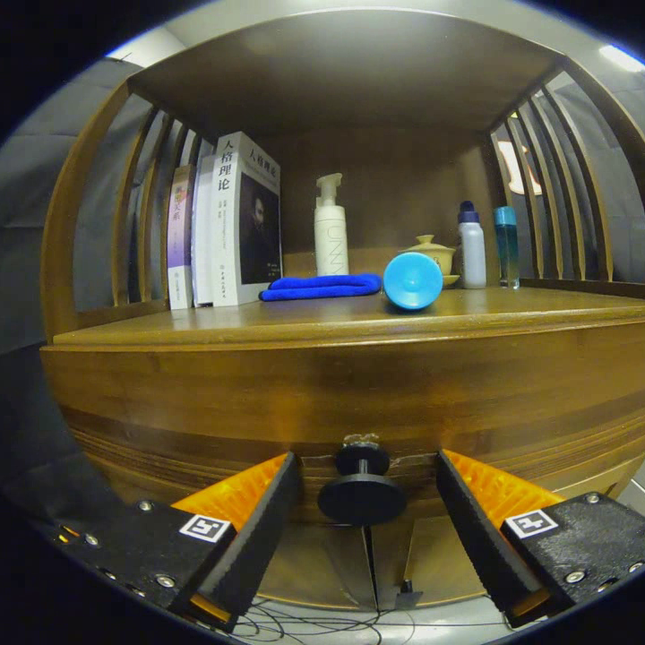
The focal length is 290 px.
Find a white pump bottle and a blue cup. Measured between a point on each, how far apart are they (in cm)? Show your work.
White pump bottle: at (331, 228), depth ≈ 36.1 cm
Blue cup: at (412, 281), depth ≈ 14.7 cm
Offset in the image plane ≈ 14.4 cm
Depth offset = 36.1 - 14.7 = 21.4 cm
Total distance = √(offset in the image plane² + depth offset²) = √(14.4² + 21.4²) = 25.8 cm
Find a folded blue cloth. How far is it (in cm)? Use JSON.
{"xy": [322, 288], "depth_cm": 32.6}
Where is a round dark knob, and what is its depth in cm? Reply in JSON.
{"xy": [362, 493], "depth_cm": 10.3}
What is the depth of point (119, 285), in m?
0.237
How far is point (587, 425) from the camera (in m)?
0.135
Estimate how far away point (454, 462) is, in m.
0.127
